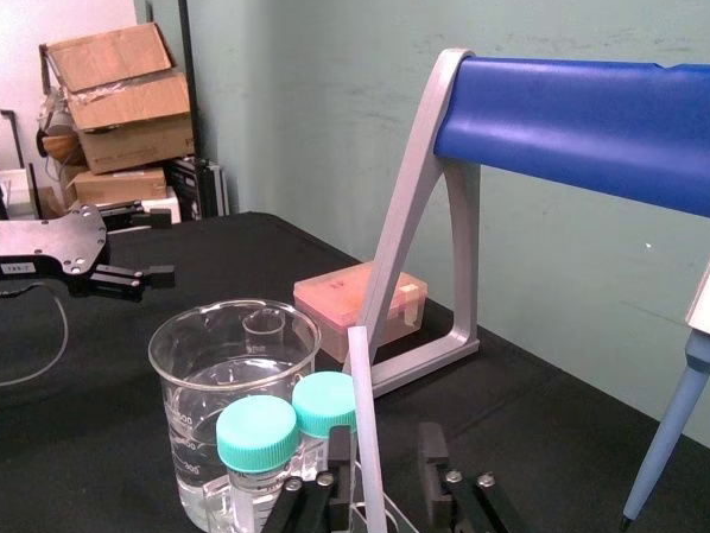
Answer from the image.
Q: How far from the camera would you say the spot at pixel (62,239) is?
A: ~37.1 centimetres
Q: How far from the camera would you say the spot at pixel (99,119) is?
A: ~159.3 centimetres
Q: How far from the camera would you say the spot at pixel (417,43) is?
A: ~86.8 centimetres
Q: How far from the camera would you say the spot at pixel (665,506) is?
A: ~30.7 centimetres
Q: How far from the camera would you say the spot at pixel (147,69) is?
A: ~166.8 centimetres
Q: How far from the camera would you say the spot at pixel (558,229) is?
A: ~71.6 centimetres
